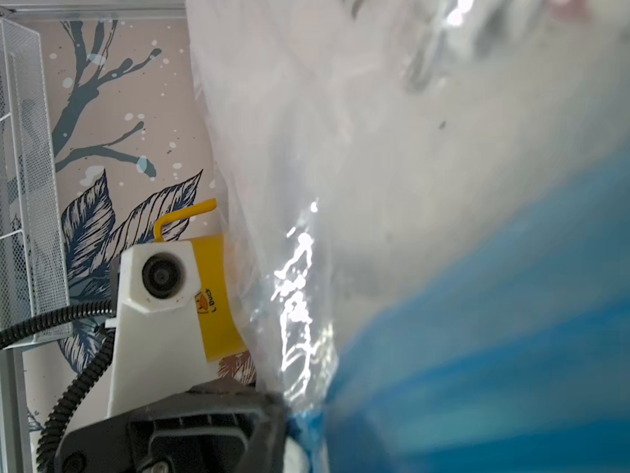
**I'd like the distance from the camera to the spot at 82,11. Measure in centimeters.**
about 66.2 centimeters

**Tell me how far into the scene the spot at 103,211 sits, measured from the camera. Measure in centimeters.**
about 64.8 centimeters

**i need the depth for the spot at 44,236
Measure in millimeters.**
about 572 millimeters

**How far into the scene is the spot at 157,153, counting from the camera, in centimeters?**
about 68.2 centimeters

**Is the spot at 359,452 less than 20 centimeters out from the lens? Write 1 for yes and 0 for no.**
1

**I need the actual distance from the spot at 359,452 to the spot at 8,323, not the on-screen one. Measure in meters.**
about 0.650 meters

